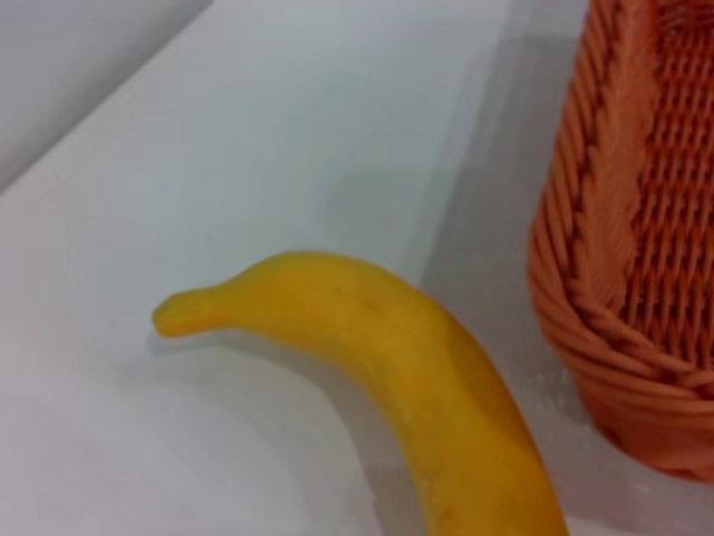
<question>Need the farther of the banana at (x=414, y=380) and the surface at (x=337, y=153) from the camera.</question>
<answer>the surface at (x=337, y=153)</answer>
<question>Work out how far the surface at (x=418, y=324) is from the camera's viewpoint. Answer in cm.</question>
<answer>about 21.4cm</answer>
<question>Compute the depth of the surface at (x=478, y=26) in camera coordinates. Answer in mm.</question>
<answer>about 367mm</answer>
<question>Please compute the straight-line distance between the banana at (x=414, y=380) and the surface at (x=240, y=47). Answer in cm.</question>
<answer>about 23.3cm</answer>
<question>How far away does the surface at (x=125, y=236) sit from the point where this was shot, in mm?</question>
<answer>about 295mm</answer>
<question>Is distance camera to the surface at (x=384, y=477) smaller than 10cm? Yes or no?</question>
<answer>no</answer>
